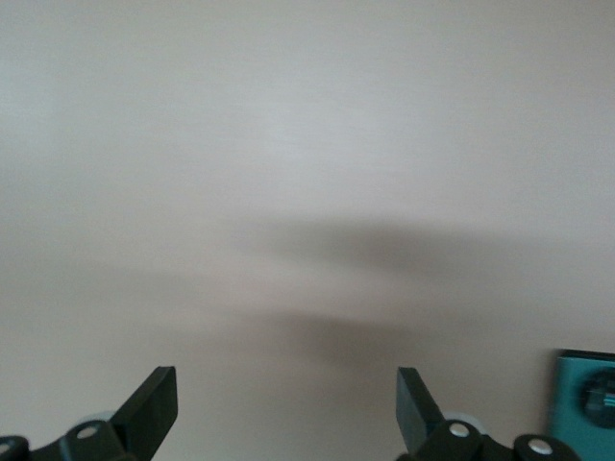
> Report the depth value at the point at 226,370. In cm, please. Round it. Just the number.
31
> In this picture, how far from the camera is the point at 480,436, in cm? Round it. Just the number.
10
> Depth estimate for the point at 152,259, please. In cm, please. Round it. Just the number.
31
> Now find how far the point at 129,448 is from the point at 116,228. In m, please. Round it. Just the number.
0.23
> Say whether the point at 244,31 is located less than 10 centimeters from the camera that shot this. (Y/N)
N
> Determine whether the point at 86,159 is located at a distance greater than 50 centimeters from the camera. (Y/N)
N
